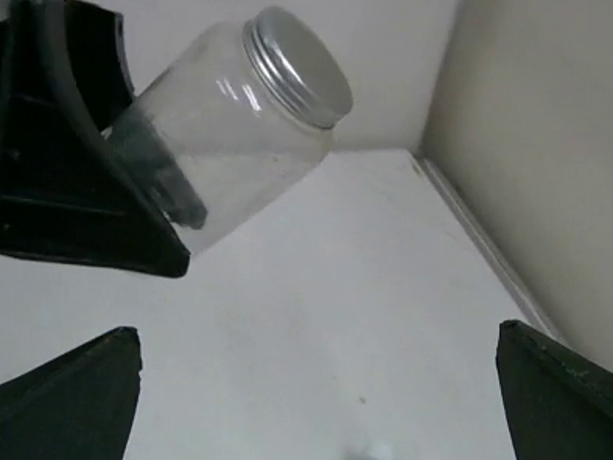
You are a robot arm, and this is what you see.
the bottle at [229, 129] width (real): 7.1 centimetres
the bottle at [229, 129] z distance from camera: 25.1 centimetres
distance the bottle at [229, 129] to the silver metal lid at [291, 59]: 3.8 centimetres
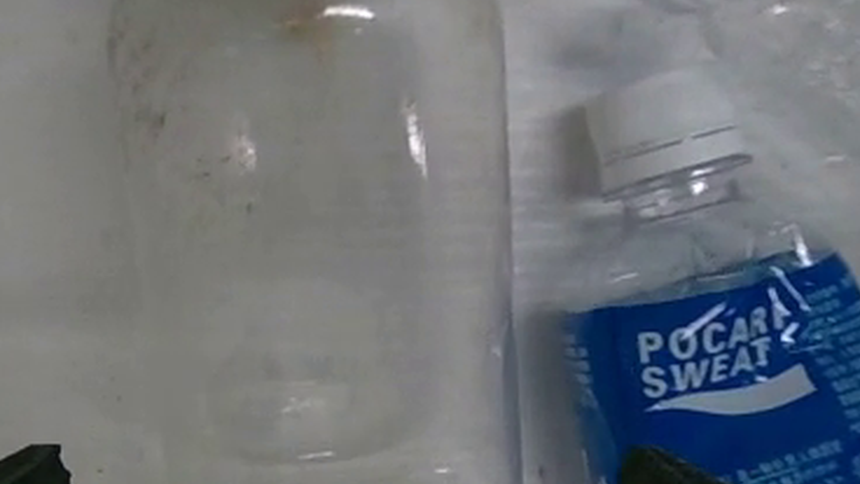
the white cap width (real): 2.1 centimetres
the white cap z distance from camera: 19.1 centimetres
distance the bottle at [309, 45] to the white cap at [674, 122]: 8.0 centimetres
